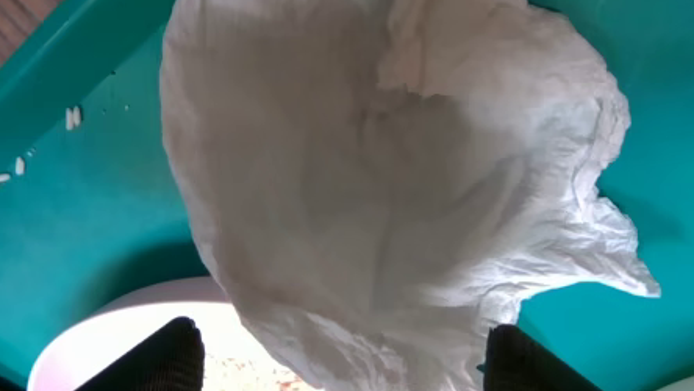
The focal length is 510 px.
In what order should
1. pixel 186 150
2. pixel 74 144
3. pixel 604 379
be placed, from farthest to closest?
pixel 604 379 > pixel 74 144 > pixel 186 150

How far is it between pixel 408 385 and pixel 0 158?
0.133 meters

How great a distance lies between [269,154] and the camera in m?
0.107

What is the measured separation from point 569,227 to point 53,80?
0.133m

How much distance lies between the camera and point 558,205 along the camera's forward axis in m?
0.123

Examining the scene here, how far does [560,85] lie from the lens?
10.8cm

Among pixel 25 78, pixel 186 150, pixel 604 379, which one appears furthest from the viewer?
pixel 604 379

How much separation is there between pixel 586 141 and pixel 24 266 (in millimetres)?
184

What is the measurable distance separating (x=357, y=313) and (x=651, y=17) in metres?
0.087

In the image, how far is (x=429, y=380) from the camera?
4.20 inches

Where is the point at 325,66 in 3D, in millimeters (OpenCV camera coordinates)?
(-5, -28, 109)

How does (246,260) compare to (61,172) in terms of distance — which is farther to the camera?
(61,172)

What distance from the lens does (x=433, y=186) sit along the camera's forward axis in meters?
0.123

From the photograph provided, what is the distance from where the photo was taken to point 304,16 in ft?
0.334

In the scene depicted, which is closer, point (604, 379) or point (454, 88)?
point (454, 88)

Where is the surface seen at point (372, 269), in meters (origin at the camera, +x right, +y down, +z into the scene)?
(0.006, 0.017, 0.122)

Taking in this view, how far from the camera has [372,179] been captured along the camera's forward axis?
0.398 feet

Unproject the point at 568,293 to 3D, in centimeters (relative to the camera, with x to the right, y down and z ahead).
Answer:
(6.5, 2.8, 15.0)

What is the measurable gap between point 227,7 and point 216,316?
9.8cm

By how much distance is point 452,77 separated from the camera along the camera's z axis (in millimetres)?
109

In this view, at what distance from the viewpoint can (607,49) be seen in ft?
0.356

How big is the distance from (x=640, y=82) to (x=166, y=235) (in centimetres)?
13.7

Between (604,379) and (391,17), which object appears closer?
(391,17)
